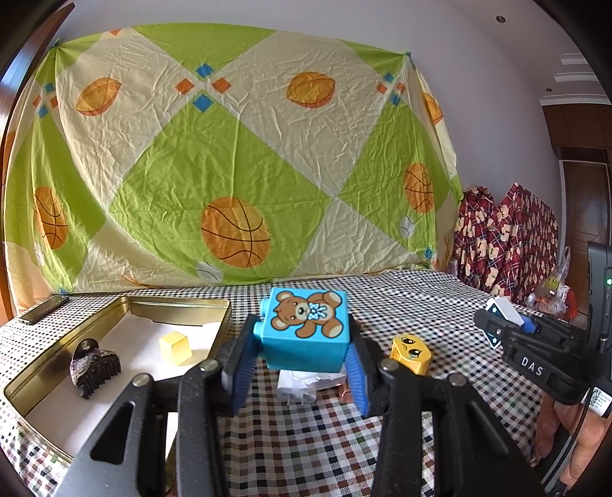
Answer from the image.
further back: pixel [404, 123] or the checked tablecloth near [306, 440] = pixel [404, 123]
deeper object, pixel [194, 341] vs pixel [326, 285] = pixel [326, 285]
depth of pixel [325, 317] = 0.103 m
3D dist pixel [134, 249] to the checked tablecloth near [306, 440] = 0.514 m
point-to-point distance pixel [326, 285]–pixel [325, 317] = 0.458 m
distant one of pixel [236, 257], pixel [202, 450] = pixel [236, 257]
pixel [134, 249] camera distance = 0.442 m
